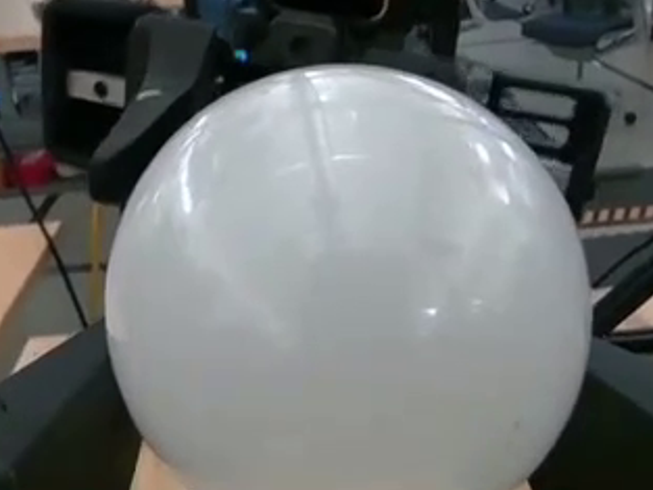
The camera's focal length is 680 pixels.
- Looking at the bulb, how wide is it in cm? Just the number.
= 5.6
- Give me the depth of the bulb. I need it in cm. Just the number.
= 7.0
